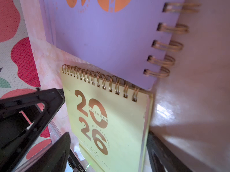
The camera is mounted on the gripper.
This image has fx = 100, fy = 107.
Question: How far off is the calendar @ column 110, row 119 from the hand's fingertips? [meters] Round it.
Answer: 0.02 metres.

